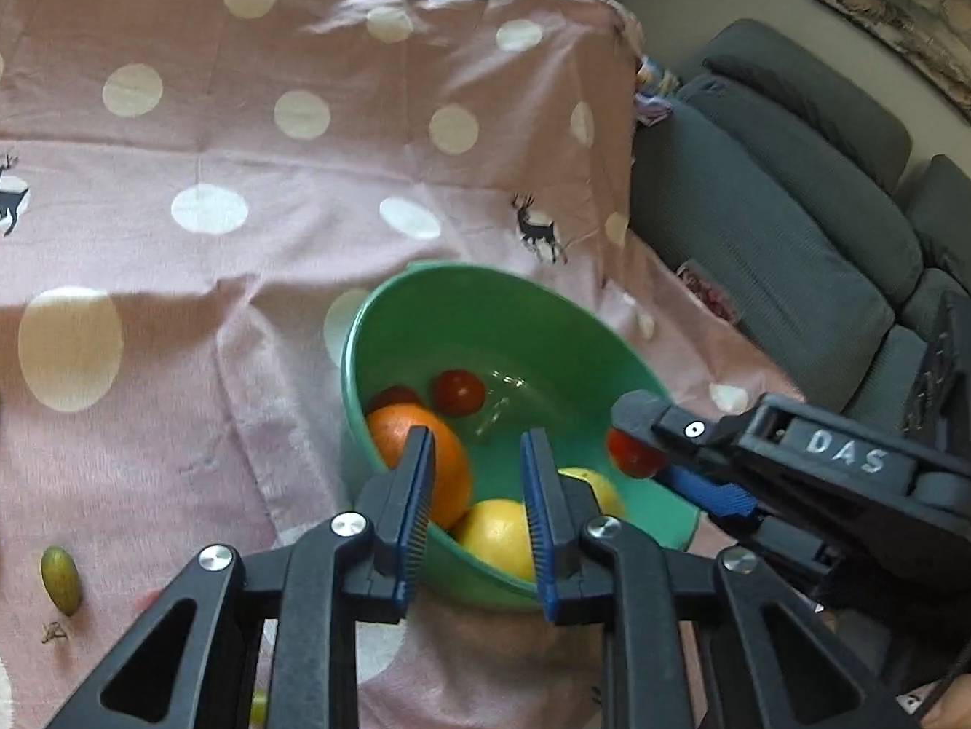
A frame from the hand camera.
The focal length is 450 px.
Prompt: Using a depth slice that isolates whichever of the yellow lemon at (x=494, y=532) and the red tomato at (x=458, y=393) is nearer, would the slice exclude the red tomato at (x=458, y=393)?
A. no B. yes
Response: B.

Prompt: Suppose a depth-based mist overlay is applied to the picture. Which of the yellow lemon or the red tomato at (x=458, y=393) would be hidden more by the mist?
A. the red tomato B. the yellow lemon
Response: A.

